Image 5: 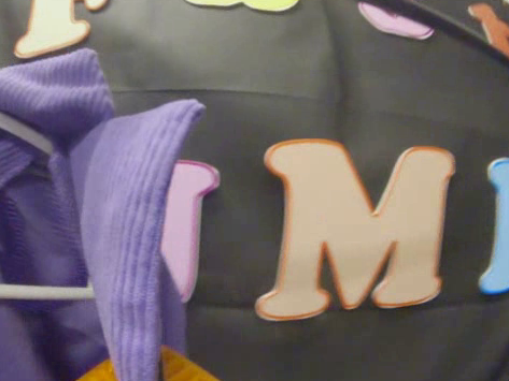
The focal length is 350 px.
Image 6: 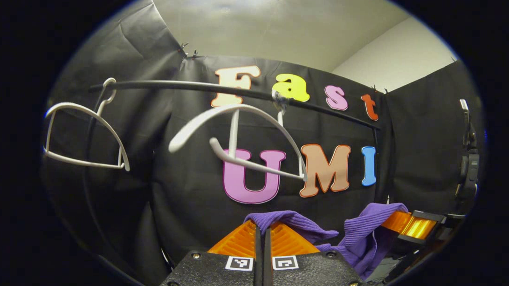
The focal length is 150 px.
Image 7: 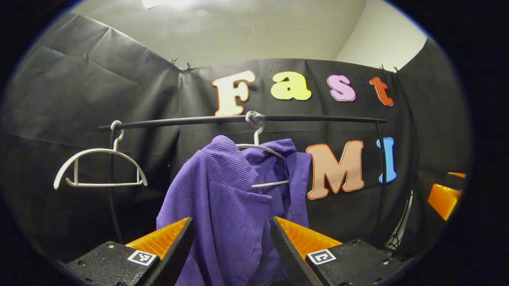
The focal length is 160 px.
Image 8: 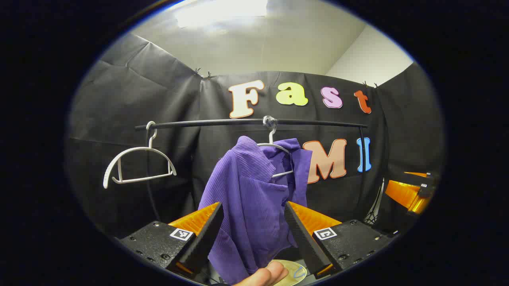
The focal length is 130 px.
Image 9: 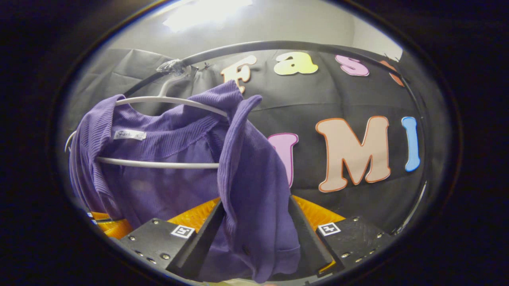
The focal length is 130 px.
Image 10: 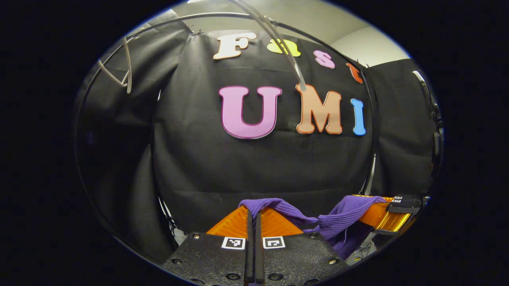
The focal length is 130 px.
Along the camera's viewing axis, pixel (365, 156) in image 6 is 67.8 cm out.
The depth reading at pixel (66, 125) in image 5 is 14.2 cm.
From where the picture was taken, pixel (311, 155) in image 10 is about 58.8 cm away.
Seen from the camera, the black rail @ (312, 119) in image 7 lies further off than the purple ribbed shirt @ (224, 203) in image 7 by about 17.2 cm.
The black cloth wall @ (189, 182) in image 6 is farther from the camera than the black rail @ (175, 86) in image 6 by 35.0 cm.
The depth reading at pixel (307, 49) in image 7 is 176.8 cm.
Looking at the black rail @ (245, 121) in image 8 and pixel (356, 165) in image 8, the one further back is pixel (356, 165) in image 8.
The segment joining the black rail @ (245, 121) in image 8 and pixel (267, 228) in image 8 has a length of 27.4 cm.
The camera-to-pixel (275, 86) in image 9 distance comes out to 52.5 cm.
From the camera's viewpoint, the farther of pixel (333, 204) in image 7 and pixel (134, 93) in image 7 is pixel (333, 204) in image 7.
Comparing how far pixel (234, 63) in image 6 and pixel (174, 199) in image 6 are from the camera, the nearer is pixel (174, 199) in image 6.
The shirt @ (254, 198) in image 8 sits 19.7 cm from the camera.
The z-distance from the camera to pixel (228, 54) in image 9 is 13.3 cm.
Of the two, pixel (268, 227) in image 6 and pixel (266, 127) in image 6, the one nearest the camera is pixel (268, 227) in image 6.
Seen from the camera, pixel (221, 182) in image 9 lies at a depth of 10.4 cm.
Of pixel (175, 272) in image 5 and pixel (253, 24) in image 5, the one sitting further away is pixel (253, 24) in image 5.
